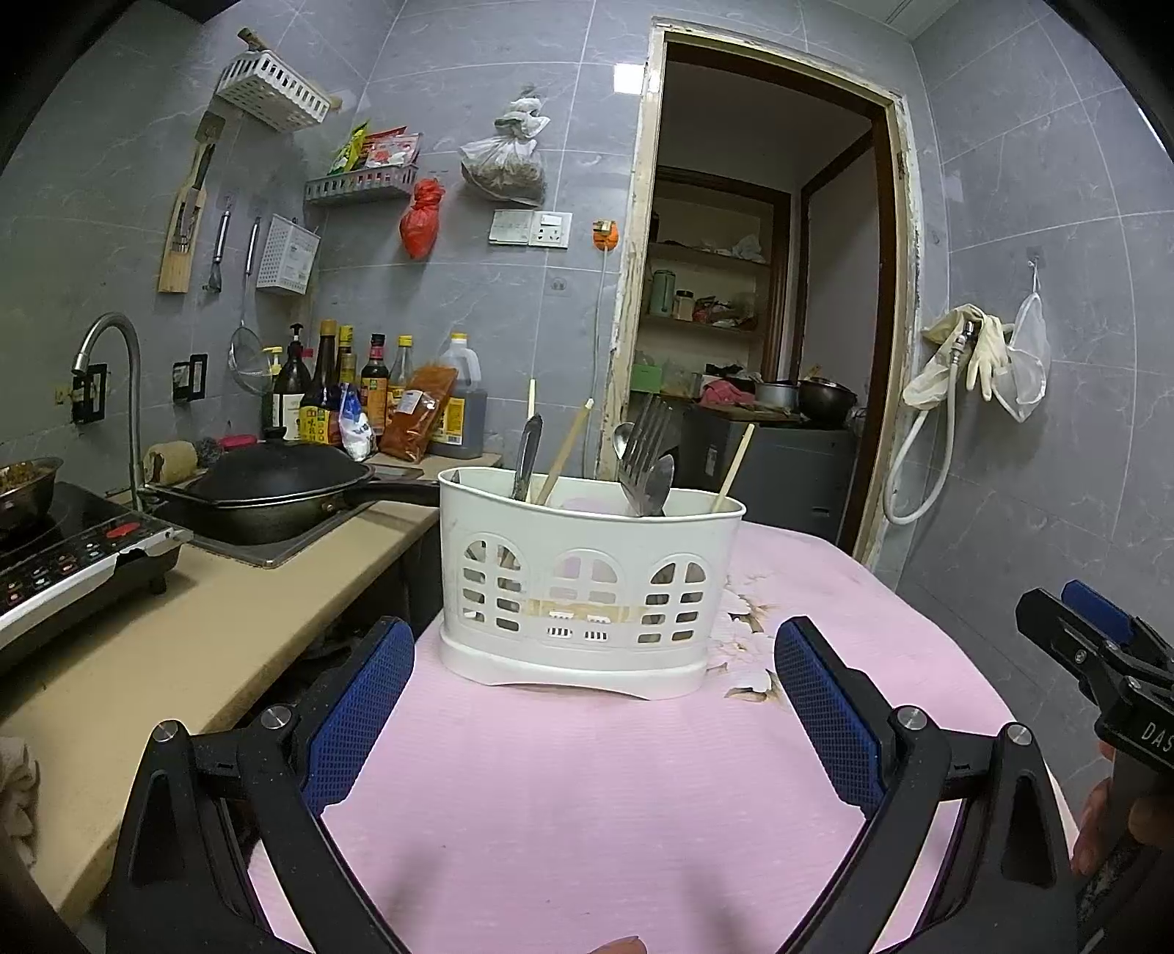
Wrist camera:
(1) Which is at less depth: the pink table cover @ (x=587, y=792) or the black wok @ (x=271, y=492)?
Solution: the pink table cover
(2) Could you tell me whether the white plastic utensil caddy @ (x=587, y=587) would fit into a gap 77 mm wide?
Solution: no
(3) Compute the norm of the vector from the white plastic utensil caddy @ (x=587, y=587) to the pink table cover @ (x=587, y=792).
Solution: 11.1 cm
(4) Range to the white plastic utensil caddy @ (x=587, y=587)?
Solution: 24.5 cm
